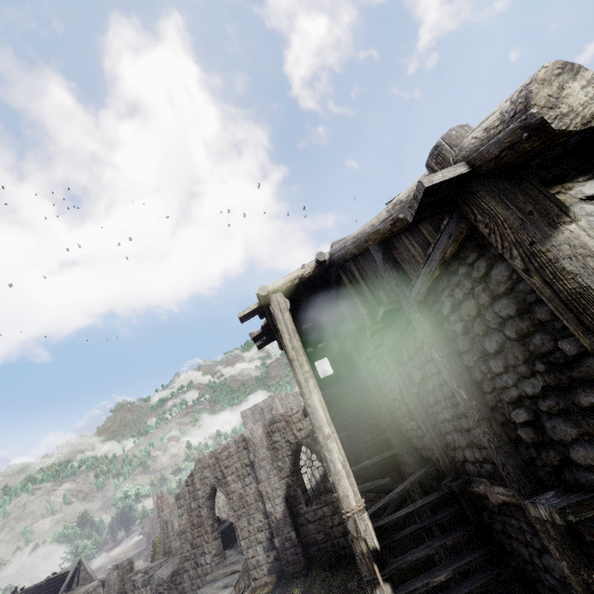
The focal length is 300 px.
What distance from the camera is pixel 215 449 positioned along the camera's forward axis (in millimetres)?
19438

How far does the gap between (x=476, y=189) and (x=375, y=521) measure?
642 inches

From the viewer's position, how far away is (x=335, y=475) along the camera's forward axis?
593 cm

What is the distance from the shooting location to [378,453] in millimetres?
10148

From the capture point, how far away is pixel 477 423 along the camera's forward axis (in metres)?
3.99

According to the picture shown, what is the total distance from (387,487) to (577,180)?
1239 centimetres

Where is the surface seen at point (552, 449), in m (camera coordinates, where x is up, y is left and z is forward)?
(-1.55, -2.60, 3.02)

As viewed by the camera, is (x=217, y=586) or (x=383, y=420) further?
(x=217, y=586)

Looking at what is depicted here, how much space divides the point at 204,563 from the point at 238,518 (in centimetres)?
353

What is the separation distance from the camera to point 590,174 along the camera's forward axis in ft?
8.96

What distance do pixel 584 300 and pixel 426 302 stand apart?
2485mm

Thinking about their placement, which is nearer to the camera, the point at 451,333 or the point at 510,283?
the point at 510,283

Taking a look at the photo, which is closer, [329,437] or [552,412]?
[552,412]

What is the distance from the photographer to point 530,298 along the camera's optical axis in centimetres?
276

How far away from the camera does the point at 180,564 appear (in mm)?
18359

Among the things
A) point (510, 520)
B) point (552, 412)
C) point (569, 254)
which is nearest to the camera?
point (569, 254)

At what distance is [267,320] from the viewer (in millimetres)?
10047

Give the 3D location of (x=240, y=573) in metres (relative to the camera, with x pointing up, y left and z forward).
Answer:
(-14.83, 3.02, 15.95)

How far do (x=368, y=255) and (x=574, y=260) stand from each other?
166 inches

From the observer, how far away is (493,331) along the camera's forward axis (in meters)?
3.34

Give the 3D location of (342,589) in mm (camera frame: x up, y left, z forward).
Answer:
(-12247, -1883, 12422)

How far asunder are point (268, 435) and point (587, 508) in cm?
1728

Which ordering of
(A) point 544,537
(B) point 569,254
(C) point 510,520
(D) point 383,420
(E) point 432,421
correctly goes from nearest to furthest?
(B) point 569,254 < (A) point 544,537 < (C) point 510,520 < (E) point 432,421 < (D) point 383,420
